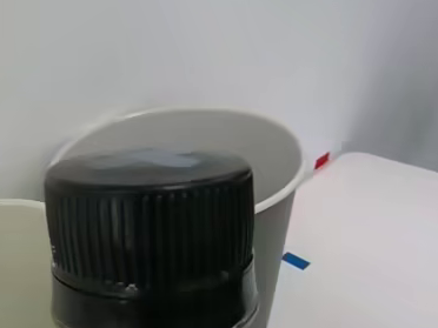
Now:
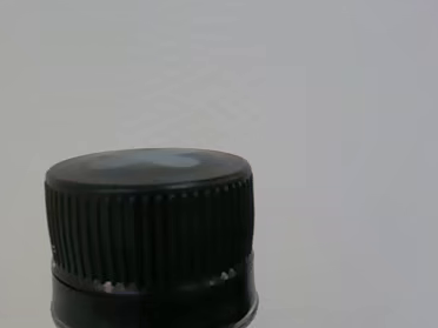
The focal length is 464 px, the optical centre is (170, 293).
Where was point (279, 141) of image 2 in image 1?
out of view
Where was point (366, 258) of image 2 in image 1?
out of view
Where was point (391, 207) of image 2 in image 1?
out of view
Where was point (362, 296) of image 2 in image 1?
out of view
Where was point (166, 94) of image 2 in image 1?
out of view
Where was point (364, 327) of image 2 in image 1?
out of view
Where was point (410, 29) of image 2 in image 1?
out of view
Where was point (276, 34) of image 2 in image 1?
out of view
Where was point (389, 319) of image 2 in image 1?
out of view
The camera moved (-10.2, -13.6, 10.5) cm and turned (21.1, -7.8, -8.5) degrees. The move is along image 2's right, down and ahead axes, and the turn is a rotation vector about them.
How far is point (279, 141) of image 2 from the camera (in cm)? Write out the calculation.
Same point in image 1: out of view, so can't triangulate
Depth ≈ 27.6 cm
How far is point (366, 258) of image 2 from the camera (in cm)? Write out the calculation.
Same point in image 1: out of view, so can't triangulate
Depth ≈ 33.5 cm
